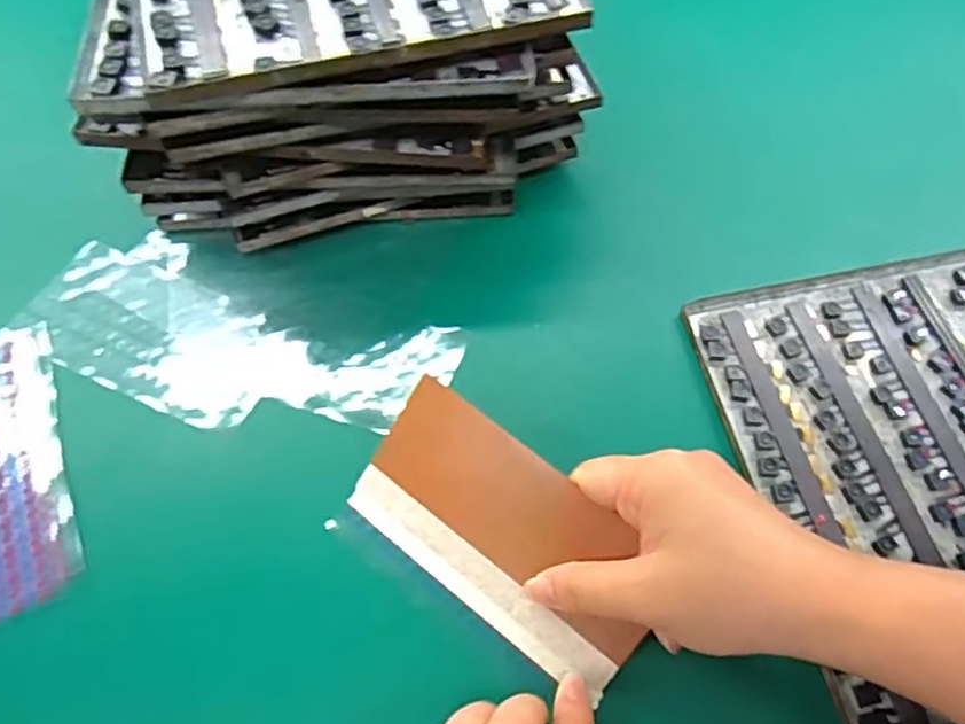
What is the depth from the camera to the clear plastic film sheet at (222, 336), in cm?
33.3
